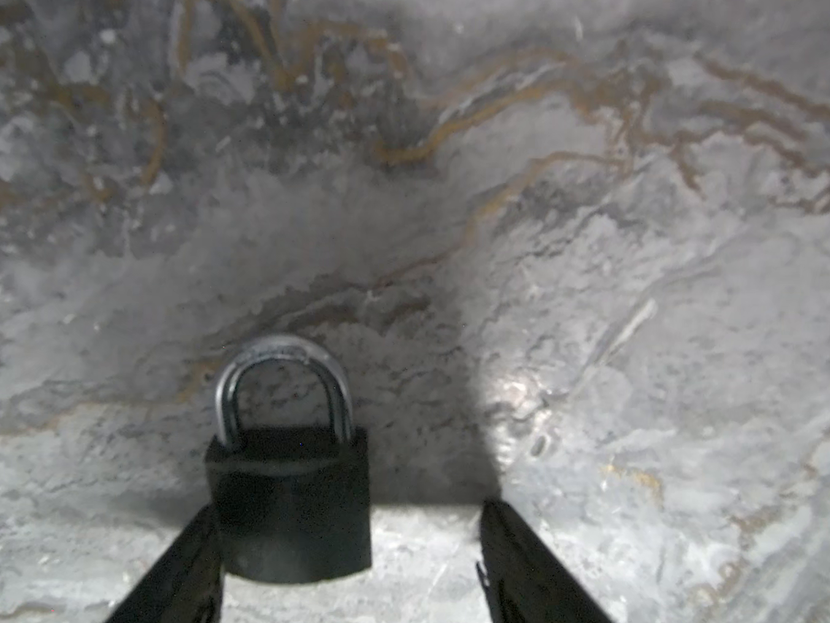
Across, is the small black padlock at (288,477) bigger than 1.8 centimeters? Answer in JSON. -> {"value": true}
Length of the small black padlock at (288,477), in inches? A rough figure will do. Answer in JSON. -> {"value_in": 2}
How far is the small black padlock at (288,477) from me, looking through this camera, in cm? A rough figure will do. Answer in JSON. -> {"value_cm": 8}
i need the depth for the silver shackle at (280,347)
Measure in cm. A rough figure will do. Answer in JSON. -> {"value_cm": 8}
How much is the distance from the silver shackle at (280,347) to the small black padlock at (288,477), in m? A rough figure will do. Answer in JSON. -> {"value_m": 0.02}
